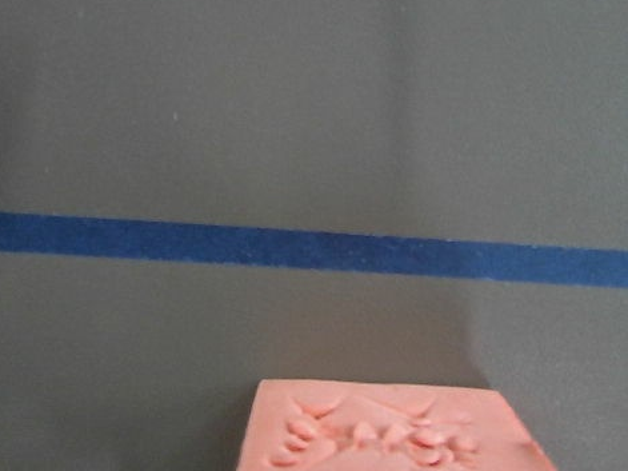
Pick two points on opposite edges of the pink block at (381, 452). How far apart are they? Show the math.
True size ≈ 6.0 cm
Edges: (242, 452), (543, 452)
Apparent size = 543 - 242 = 301 px
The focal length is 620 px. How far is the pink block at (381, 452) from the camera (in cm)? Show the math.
Distance = focal length · true size / apparent size = 620 · 6.0 / 301 = 12.4 cm
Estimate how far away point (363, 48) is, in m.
0.151
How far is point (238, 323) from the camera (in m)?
0.156
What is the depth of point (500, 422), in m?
0.136
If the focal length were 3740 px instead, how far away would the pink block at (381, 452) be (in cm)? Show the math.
Distance = focal length · true size / apparent size = 3740 · 6.0 / 301 = 74.6 cm
